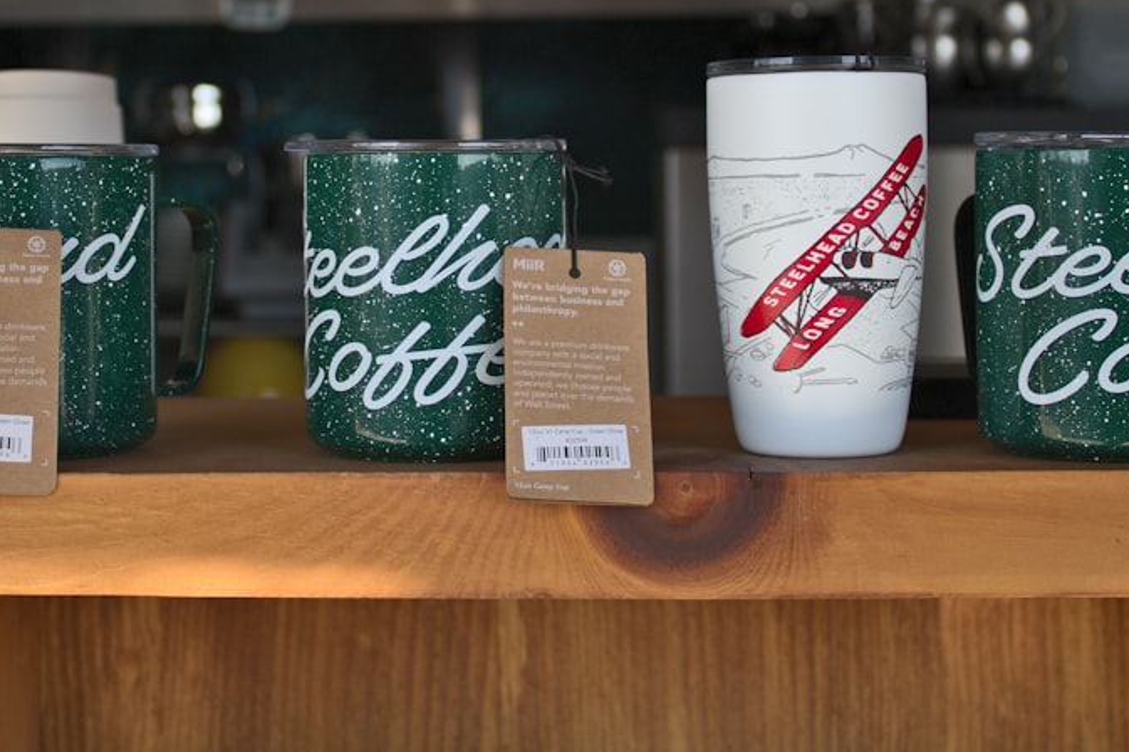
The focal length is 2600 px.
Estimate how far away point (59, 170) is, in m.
1.000
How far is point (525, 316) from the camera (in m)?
0.966
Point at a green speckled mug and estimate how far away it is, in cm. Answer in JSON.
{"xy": [88, 276], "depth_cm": 100.4}
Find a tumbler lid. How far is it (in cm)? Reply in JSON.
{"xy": [817, 64], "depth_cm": 97.2}
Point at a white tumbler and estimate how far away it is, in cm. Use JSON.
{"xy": [819, 247], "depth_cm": 97.0}
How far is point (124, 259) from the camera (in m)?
1.013
